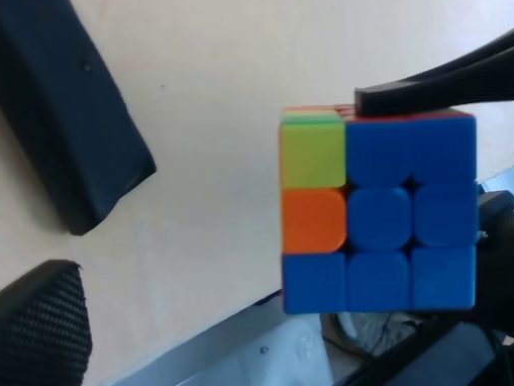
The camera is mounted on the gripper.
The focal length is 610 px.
Input: Does the end effector have to travel left to line up with the cube at pixel 379,213?
Output: No.
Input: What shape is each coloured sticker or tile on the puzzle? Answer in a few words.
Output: Roughly square
Input: If we only count the gripper's forward direction, how far is the spot at pixel 66,81 from the fingertips? (in metres) Roughly is fine.
Output: ~0.25 metres.
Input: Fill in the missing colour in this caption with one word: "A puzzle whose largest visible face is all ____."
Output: Blue
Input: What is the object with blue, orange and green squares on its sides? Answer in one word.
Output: Cube
Input: How far do I need to slide sideways to line up with the spot at pixel 66,81? (in metres) Roughly is fine.
Output: Left 0.15 metres.
